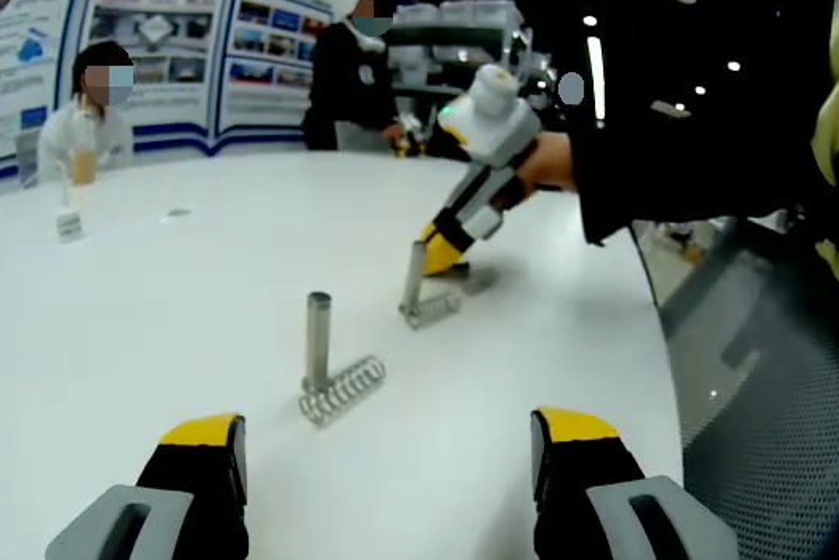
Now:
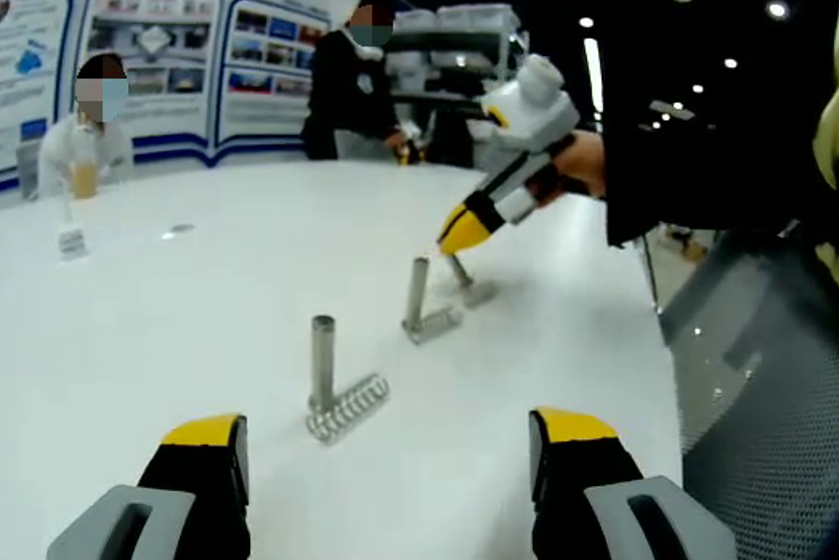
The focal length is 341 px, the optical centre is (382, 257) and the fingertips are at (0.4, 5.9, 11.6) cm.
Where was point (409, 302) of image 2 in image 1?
[407, 286]
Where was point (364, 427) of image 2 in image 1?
[359, 410]
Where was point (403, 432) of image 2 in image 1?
[399, 417]
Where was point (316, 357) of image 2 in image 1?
[311, 336]
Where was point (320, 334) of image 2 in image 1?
[315, 312]
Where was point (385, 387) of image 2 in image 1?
[381, 370]
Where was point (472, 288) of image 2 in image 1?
[470, 274]
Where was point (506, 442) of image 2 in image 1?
[504, 433]
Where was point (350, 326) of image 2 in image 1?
[346, 305]
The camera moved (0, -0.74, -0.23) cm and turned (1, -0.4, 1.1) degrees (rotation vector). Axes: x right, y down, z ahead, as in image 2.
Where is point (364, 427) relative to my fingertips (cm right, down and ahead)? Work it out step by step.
In image 1: (359, 410)
Lens distortion: small
Corrected for the turn = (359, 410) rotated by (-1, 0.4, -1.1) degrees = (364, 418)
Parallax in y = 418 - 427 = -9 px, too small to triangulate
Estimated depth: about 16.9 cm
Right of the camera: about -1.0 cm
Down from the camera: about 9.3 cm
From the fingertips = (right, down, depth) - fingertips = (-1.0, 9.3, 16.9) - (0.4, 5.9, 11.6) = (-1.4, 3.4, 5.3) cm
Between the fingers? no
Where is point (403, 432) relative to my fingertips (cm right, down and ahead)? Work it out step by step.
In image 1: (399, 417)
Lens distortion: too large to triangulate
Estimated depth: about 16.8 cm
Right of the camera: about 1.1 cm
Down from the camera: about 9.5 cm
From the fingertips = (right, down, depth) - fingertips = (1.1, 9.5, 16.8) - (0.4, 5.9, 11.6) = (0.7, 3.6, 5.2) cm
Between the fingers? no
